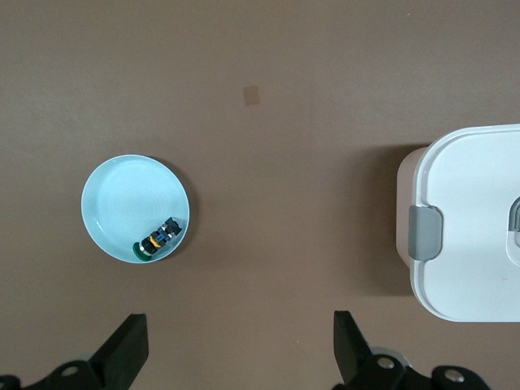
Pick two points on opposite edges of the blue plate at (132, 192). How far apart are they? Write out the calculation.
Physical size ≈ 18.3 cm
Edge pixels: (135, 155), (135, 262)
Apparent size = 262 - 155 = 107 px
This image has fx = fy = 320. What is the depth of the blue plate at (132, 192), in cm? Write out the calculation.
Depth = focal length · physical size / apparent size = 320 · 18.3 / 107 = 54.7 cm
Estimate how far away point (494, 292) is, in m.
0.37
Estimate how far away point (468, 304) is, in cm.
37.5
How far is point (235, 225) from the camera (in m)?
0.53
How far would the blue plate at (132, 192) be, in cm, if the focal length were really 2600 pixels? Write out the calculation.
Depth = focal length · physical size / apparent size = 2600 · 18.3 / 107 = 444.7 cm
